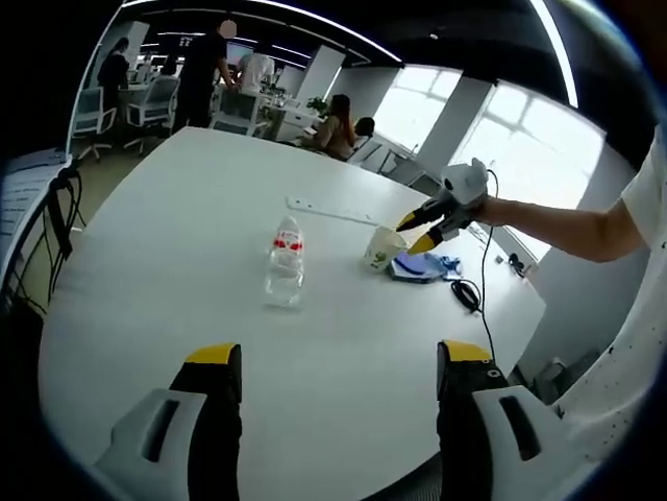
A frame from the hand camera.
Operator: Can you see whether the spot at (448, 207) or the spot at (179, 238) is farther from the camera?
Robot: The spot at (448, 207), it's more distant.
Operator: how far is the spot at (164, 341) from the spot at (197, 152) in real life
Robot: approx 61.8 centimeters
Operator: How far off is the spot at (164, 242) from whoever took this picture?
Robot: Maybe 27.5 centimeters.
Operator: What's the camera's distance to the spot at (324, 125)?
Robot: 184.3 centimeters from the camera.
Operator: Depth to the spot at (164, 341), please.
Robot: The spot at (164, 341) sits about 17.7 centimeters away.
